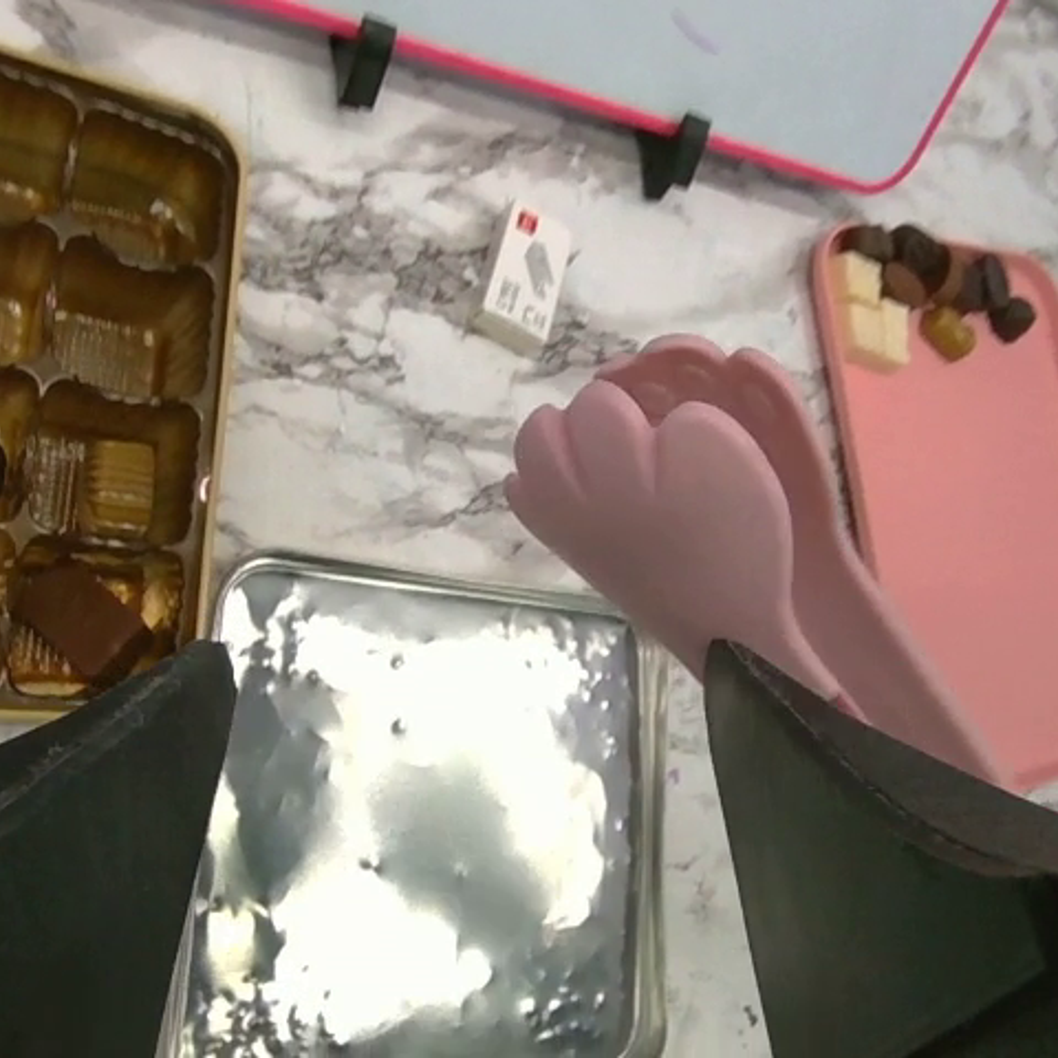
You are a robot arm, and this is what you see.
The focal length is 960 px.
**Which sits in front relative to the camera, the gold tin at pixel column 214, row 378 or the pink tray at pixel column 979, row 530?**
gold tin

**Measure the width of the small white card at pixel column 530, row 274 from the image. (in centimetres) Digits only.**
3

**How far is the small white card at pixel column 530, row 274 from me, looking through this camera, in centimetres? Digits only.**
39

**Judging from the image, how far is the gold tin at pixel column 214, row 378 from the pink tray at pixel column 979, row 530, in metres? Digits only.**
0.43

